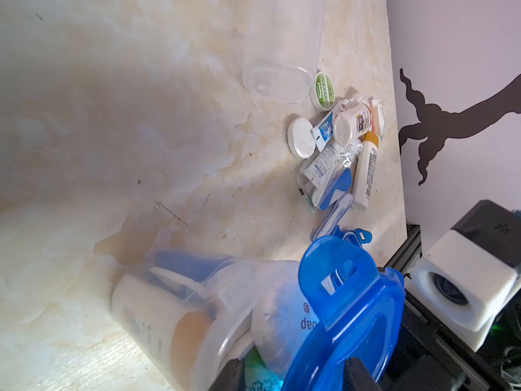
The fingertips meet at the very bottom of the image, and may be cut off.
If the gripper moves 0.2 metres in the direction it points, is it still short of the lid at (301, 143), or not? (yes/no)
Yes

how far is the lid at (301, 143) off the gripper centerline, left or right? Tell me briefly.
Estimate: 0.014 metres to the right.

Up or down, and how much, to bring the fingers in line with the lid at (301, 143) in the wrist camera picture? Tell me briefly.
Roughly 0.028 metres up.

